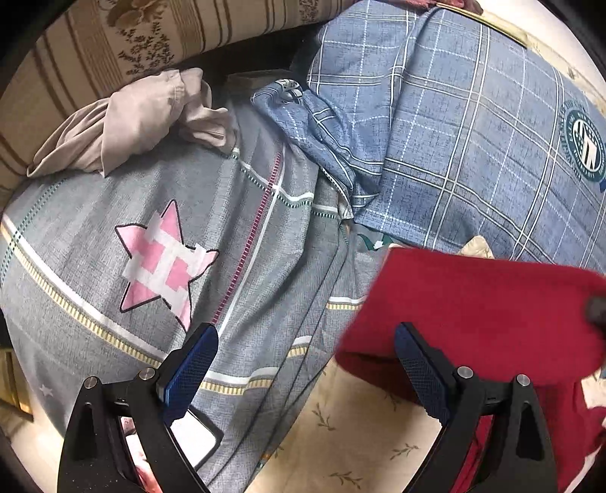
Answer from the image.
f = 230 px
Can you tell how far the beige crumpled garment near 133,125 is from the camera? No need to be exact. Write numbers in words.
Thirteen centimetres
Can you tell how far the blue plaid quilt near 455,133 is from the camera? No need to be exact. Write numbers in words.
Twenty-five centimetres
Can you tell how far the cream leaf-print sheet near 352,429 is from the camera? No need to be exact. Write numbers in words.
Fourteen centimetres
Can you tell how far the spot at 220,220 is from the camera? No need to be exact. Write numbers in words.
Twenty centimetres
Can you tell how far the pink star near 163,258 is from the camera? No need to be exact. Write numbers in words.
Sixteen centimetres
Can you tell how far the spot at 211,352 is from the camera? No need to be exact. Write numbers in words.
Ten centimetres
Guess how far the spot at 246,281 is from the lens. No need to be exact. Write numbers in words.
Twenty-one centimetres
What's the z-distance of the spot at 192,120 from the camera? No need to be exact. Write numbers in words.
Eighteen centimetres
